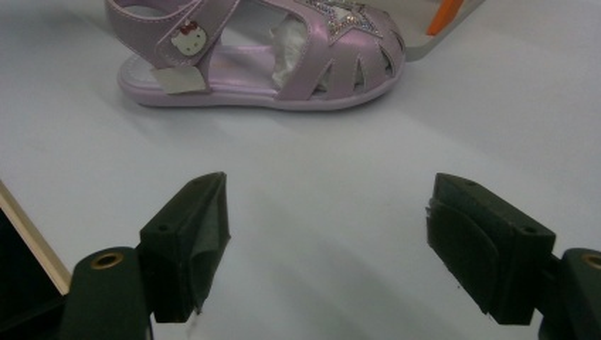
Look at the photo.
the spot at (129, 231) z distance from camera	13.7 centimeters
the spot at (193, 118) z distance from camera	18.4 centimeters
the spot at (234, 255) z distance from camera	13.2 centimeters
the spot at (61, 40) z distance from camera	23.6 centimeters
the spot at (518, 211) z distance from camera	7.1 centimeters
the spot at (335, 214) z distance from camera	14.6 centimeters
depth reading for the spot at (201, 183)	8.8 centimeters
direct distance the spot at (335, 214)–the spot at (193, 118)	10.3 centimeters
